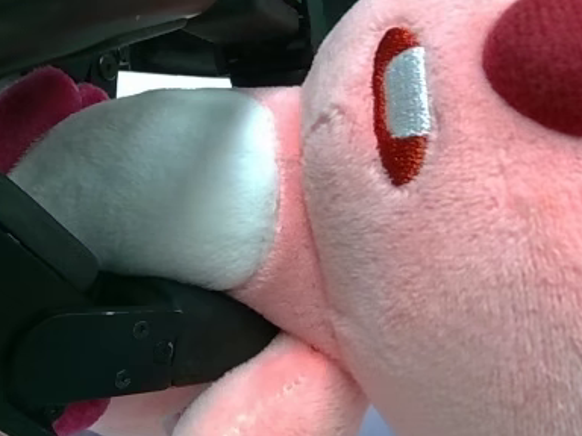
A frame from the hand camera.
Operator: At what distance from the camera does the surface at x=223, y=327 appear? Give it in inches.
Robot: 3.8 inches.
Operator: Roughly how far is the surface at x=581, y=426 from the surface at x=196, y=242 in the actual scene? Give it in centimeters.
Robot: 5.4 centimeters.
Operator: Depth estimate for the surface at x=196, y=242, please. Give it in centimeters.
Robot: 9.2 centimeters.
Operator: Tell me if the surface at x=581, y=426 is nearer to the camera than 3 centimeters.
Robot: No.
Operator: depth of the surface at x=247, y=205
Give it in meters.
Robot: 0.090 meters.
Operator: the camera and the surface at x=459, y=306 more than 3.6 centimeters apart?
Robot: Yes.
